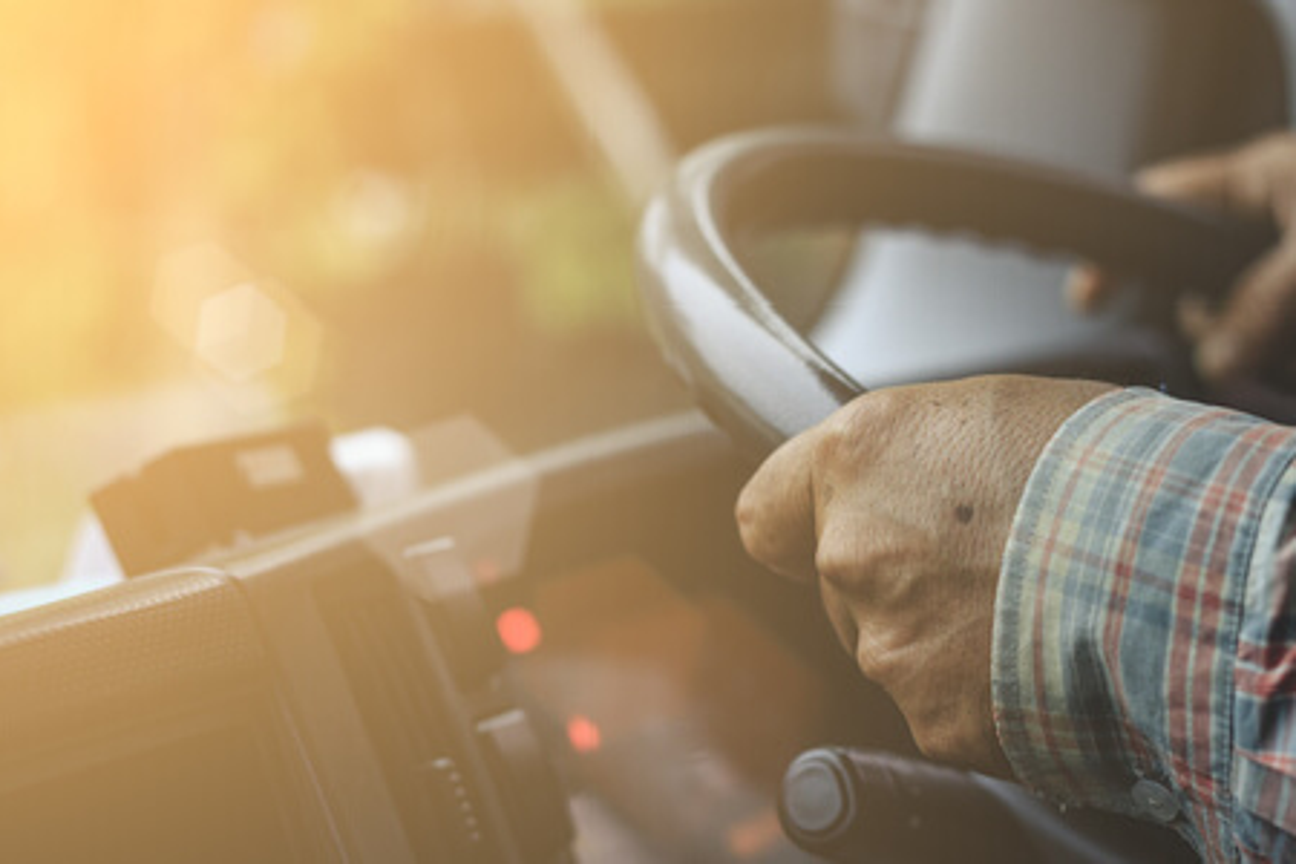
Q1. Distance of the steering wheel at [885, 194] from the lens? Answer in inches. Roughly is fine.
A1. approximately 31 in

